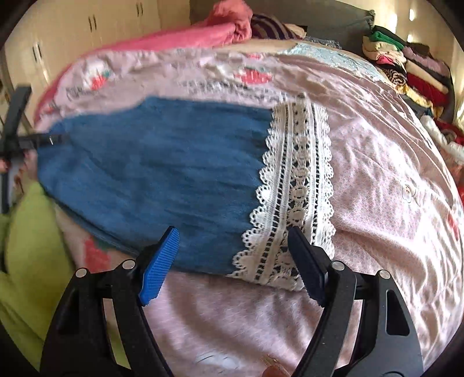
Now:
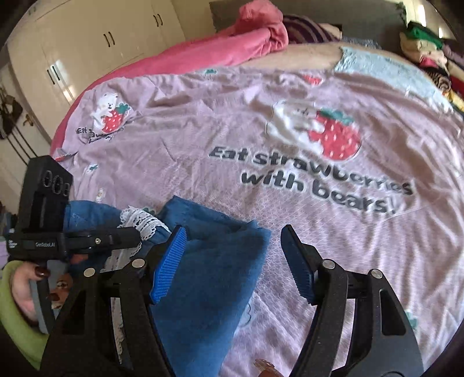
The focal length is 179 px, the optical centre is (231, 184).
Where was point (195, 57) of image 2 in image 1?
[169, 41]
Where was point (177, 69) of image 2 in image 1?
[154, 48]
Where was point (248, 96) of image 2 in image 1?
[202, 62]
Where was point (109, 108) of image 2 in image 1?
[97, 72]
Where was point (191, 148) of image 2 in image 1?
[160, 84]
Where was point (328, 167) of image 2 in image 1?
[241, 85]
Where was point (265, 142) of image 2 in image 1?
[206, 78]
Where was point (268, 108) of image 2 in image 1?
[213, 66]
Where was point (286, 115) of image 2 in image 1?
[223, 68]
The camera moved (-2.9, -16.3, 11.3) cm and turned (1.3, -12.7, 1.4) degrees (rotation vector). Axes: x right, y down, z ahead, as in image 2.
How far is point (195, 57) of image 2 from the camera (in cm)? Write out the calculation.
In image 1: (169, 41)
Lens distortion: too large to triangulate
Depth by eye ≈ 54.6 cm
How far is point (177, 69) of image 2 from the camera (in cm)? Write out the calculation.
In image 1: (154, 48)
Lens distortion: too large to triangulate
Depth by eye ≈ 52.0 cm
